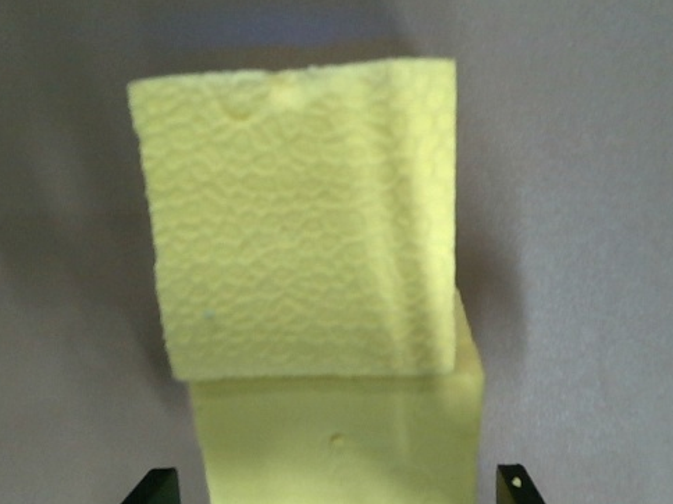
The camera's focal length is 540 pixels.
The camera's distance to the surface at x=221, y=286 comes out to 11.1 centimetres.
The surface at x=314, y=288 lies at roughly 10.9 centimetres from the camera.
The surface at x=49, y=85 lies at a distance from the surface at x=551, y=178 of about 14.9 centimetres.
